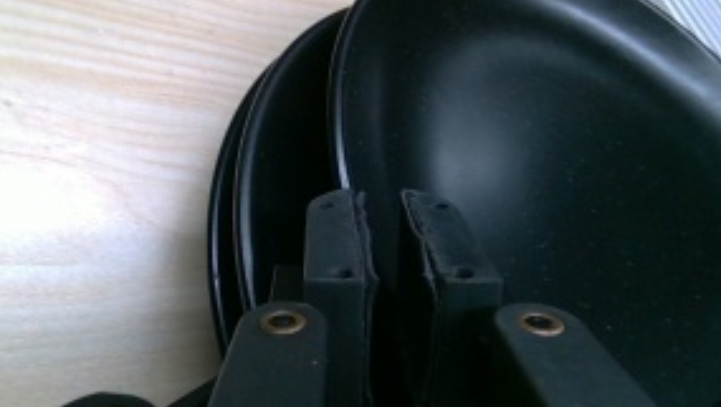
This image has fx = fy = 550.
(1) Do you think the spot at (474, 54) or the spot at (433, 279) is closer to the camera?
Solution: the spot at (433, 279)
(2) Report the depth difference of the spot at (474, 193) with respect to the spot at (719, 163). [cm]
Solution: -4.9 cm
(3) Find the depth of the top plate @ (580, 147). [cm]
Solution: 21.1 cm
